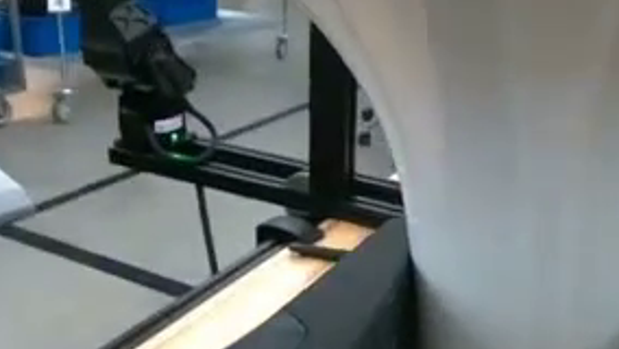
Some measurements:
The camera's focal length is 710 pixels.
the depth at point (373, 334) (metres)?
0.072 m
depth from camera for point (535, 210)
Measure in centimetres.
7.0 cm
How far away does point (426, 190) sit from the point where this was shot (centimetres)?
7.7 cm
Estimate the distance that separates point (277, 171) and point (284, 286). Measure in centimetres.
19.9 cm
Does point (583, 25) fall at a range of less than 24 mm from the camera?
no
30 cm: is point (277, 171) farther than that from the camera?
yes
